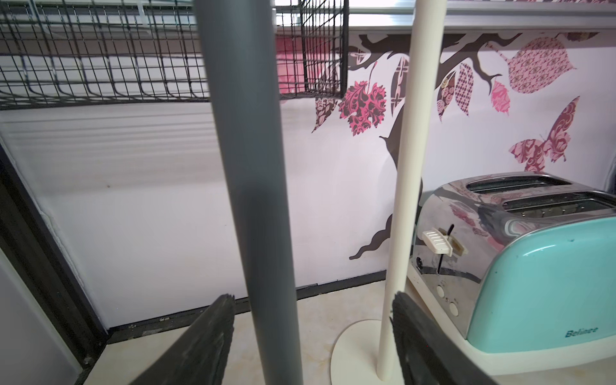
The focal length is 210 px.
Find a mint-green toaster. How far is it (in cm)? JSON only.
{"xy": [523, 282], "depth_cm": 22.7}
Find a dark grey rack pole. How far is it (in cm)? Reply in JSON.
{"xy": [261, 203], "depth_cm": 6.7}
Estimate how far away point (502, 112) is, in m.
0.42
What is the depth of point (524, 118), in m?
0.44
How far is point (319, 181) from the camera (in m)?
0.38
